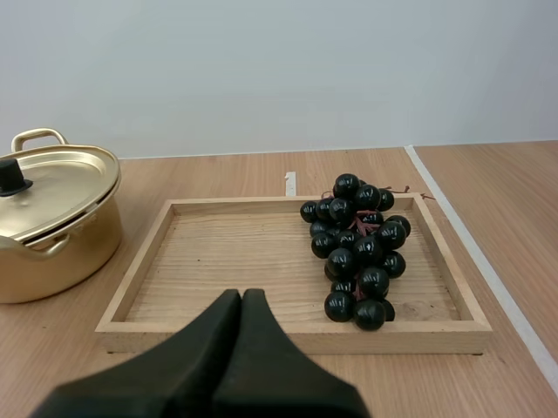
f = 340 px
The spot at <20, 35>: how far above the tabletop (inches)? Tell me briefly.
The spot at <20, 35> is 6.6 inches above the tabletop.
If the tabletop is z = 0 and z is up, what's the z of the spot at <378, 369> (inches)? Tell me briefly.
Measured up from the tabletop, the spot at <378, 369> is at 0.0 inches.
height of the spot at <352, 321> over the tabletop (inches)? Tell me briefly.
Relative to the tabletop, the height of the spot at <352, 321> is 0.9 inches.
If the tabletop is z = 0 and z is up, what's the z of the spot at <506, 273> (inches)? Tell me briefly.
The spot at <506, 273> is 0.0 inches above the tabletop.
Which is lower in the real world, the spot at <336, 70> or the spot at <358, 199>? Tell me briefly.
The one that's lower is the spot at <358, 199>.
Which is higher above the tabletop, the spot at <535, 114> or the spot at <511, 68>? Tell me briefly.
Of the spot at <535, 114> and the spot at <511, 68>, the spot at <511, 68> is higher.
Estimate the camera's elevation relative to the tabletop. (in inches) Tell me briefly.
The camera is 8.5 inches above the tabletop.
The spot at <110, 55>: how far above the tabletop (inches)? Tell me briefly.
Measured up from the tabletop, the spot at <110, 55> is at 5.5 inches.
